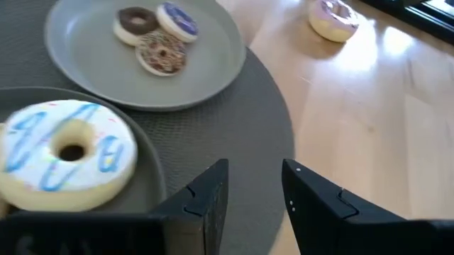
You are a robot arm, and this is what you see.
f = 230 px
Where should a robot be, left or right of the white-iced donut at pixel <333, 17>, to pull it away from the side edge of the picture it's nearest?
left
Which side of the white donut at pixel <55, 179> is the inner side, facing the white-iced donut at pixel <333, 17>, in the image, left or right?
right
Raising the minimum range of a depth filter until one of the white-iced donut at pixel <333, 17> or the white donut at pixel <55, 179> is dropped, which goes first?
the white donut
